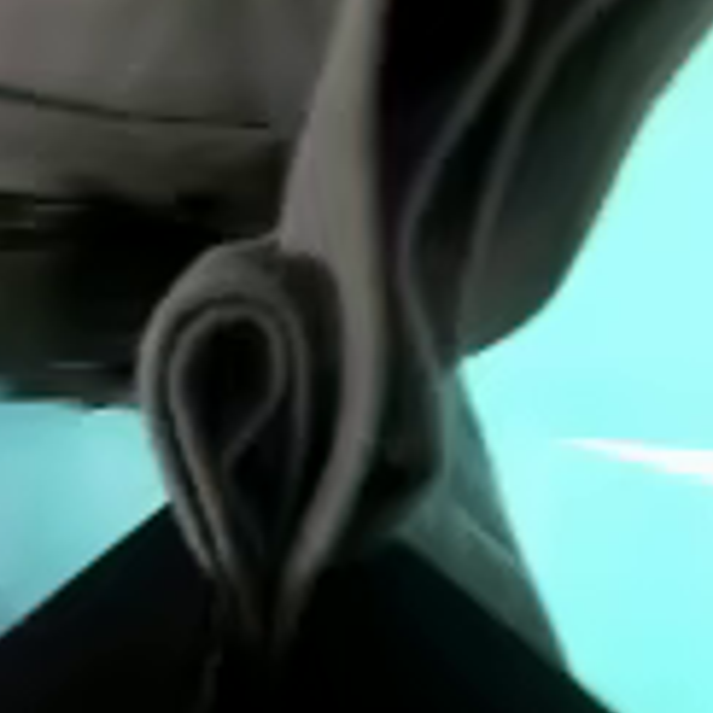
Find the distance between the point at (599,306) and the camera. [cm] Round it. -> 43 cm
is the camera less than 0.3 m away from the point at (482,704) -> yes
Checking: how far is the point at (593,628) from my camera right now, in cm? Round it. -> 44 cm
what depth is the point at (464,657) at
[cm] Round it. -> 14 cm
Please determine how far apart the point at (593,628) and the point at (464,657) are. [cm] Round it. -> 31 cm
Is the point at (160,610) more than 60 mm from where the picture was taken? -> yes
